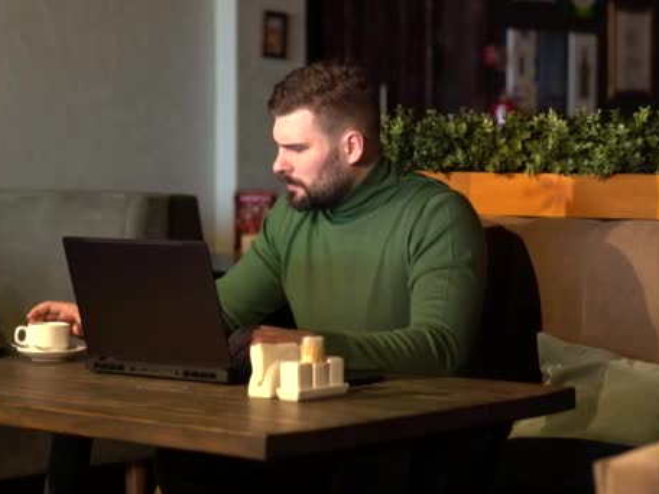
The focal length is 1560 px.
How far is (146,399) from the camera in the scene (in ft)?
7.54

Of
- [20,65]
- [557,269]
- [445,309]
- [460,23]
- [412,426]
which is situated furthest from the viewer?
[460,23]

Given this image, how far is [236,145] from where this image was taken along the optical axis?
6164 mm

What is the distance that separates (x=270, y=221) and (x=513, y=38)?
4.80 meters

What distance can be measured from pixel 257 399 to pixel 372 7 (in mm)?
4902

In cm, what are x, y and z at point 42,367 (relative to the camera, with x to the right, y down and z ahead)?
(-51, 21, 274)

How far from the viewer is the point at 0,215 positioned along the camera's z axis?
15.3 ft

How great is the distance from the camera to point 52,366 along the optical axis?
2755 millimetres

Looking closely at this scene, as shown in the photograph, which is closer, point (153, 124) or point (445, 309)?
point (445, 309)

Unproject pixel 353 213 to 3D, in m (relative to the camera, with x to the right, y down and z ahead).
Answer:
(0.05, -0.07, 3.15)

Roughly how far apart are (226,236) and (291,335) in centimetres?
362

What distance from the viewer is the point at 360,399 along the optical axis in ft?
7.55

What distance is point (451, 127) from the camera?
376 centimetres

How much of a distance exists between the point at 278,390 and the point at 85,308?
1.60ft

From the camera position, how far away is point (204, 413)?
2146mm

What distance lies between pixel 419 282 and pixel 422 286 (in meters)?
0.02

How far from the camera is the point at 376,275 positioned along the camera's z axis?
121 inches

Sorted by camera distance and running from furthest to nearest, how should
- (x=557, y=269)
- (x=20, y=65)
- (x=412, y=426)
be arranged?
(x=20, y=65) > (x=557, y=269) > (x=412, y=426)

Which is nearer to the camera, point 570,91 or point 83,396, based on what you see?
point 83,396

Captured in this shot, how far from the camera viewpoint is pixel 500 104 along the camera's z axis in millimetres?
7283

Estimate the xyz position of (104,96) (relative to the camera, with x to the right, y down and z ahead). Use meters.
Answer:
(-0.84, -0.56, 5.78)

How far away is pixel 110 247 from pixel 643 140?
1.47 m
